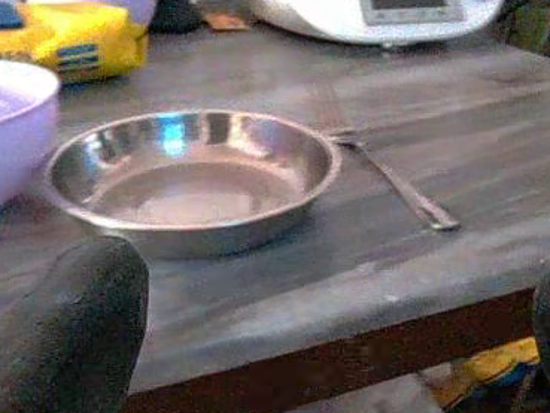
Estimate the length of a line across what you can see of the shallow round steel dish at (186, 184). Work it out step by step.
Real span: about 14.3 cm
Endpoints: (46, 184), (330, 184)
Span in pixels = 330 - 46 = 284 px
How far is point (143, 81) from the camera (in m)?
0.554
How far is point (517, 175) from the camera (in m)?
0.389
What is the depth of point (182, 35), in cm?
71.7
